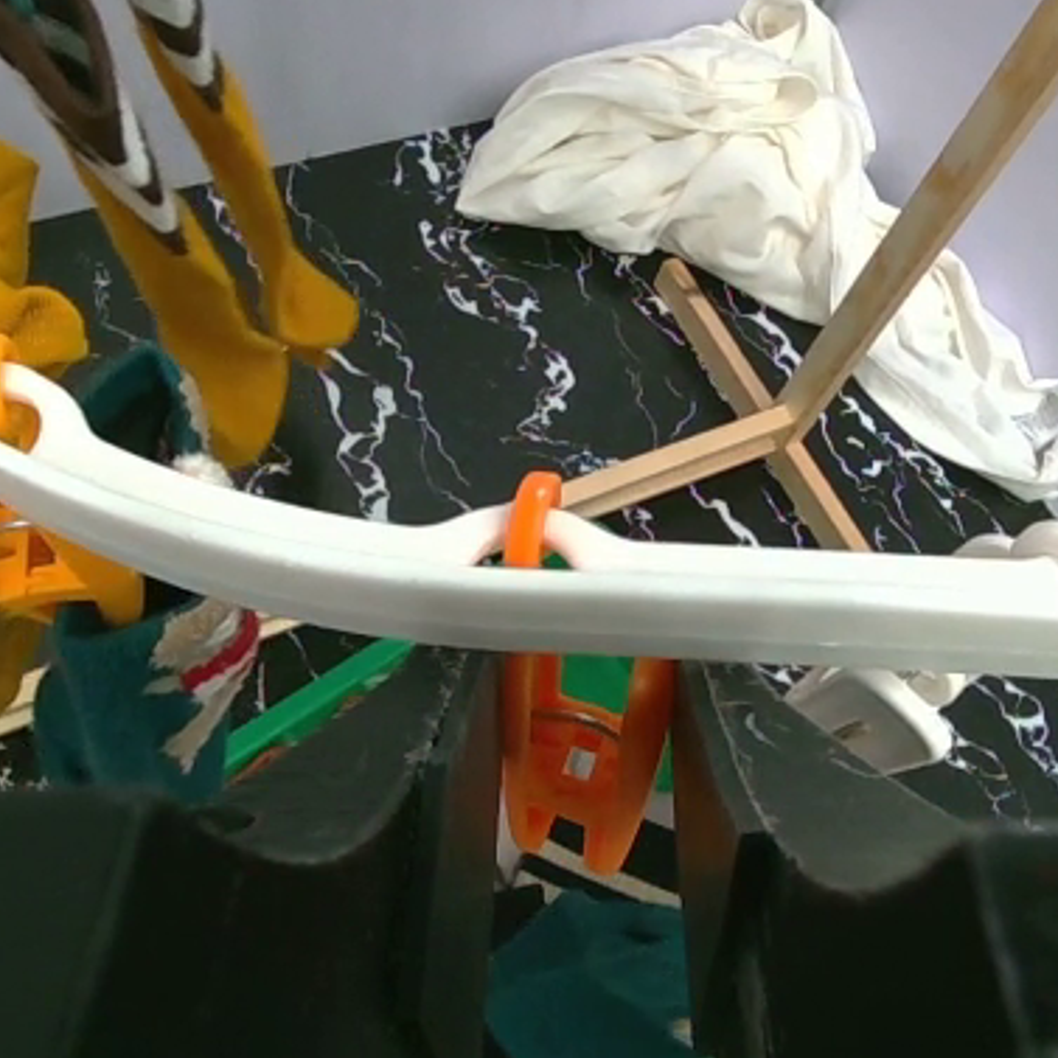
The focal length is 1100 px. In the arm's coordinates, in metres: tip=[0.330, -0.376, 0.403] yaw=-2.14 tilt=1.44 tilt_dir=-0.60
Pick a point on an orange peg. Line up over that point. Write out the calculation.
Orange peg: pixel (585, 745)
Going straight down, the gripper lands at: (371, 1002)
Error right in the picture ≈ -0.002 m
Error up in the picture ≈ -0.019 m, ignoring height (the point only appears above the landing spot because of the viewpoint)
Picture right, in the arm's axes = (cos(yaw), sin(yaw)) = (cos(-2.14), sin(-2.14)) = (-0.539, -0.842)
Picture up, in the arm's axes = (-sin(yaw), cos(yaw)) = (0.842, -0.539)
Move = error right · picture right + error up · picture up = -0.002 · (-0.539, -0.842) + (-0.019) · (0.842, -0.539) = (-0.015, 0.012) m
Goal = tip + move = (0.330, -0.376) + (-0.015, 0.012) = (0.315, -0.364) m
Distance to move = √((-0.015)² + 0.012²) = 0.019 m
Lined up before moving (within 0.02 m)? 0.019 < 0.02, so yes
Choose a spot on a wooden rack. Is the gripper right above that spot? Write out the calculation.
Wooden rack: pixel (972, 166)
Going straight down, the gripper lands at: (371, 1002)
Error right in the picture ≈ 0.195 m
Error up in the picture ≈ 0.302 m
Picture right, in the arm's axes = (cos(yaw), sin(yaw)) = (cos(-2.14), sin(-2.14)) = (-0.539, -0.842)
Picture up, in the arm's axes = (-sin(yaw), cos(yaw)) = (0.842, -0.539)
Move = error right · picture right + error up · picture up = 0.195 · (-0.539, -0.842) + 0.302 · (0.842, -0.539) = (0.149, -0.327) m
Goal = tip + move = (0.330, -0.376) + (0.149, -0.327) = (0.479, -0.703) m
Distance to move = √(0.149² + (-0.327)²) = 0.359 m
Lined up (within 0.02 m)? 0.359 ≥ 0.02, so no
